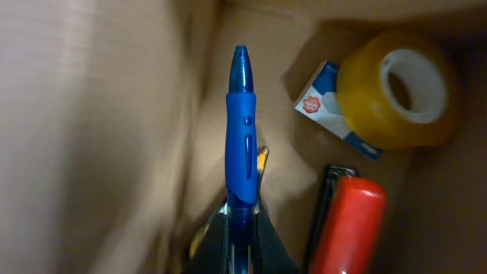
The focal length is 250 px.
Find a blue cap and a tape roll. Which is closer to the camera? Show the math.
Blue cap: at (240, 84), depth: about 8.5 cm
Tape roll: at (398, 83), depth: about 12.1 cm
Comparison: 8.5 < 12.1
Closer to the camera: blue cap
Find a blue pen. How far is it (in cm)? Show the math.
Location: (240, 148)
Edge pixels: (225, 159), (256, 159)
Size in the image = 256 - 225 = 31 px
True size: about 1.1 cm
Depth = focal length * true size / size in the image = 250 * 1.1 / 31 = 8.9 cm
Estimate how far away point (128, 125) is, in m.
0.086
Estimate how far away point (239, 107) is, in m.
0.085
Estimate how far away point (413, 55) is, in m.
0.112
